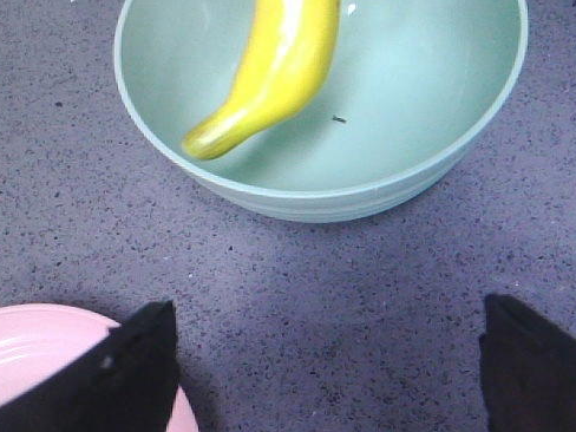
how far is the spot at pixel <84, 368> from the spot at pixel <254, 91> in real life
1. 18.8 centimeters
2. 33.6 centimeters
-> 1. 18.8 centimeters
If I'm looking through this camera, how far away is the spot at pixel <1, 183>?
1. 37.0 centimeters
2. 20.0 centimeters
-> 1. 37.0 centimeters
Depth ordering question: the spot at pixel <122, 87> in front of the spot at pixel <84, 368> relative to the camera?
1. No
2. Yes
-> 1. No
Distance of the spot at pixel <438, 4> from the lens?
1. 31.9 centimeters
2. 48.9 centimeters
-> 1. 31.9 centimeters
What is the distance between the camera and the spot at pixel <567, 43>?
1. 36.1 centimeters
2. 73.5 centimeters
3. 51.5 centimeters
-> 1. 36.1 centimeters
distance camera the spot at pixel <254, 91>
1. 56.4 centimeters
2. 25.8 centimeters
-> 2. 25.8 centimeters
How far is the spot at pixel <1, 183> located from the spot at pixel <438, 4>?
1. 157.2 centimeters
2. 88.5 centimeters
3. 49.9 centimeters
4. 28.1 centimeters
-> 4. 28.1 centimeters
